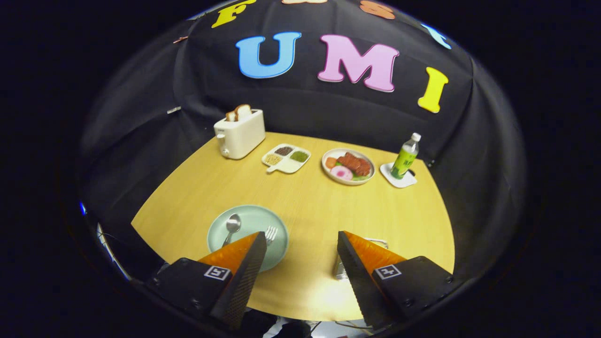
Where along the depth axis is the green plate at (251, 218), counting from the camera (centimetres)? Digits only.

36.9

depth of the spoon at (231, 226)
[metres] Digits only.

0.342

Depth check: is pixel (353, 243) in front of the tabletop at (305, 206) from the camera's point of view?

yes

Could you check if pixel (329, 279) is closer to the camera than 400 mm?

yes

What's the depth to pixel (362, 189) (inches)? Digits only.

19.0

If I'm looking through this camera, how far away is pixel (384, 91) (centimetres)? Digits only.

54.0

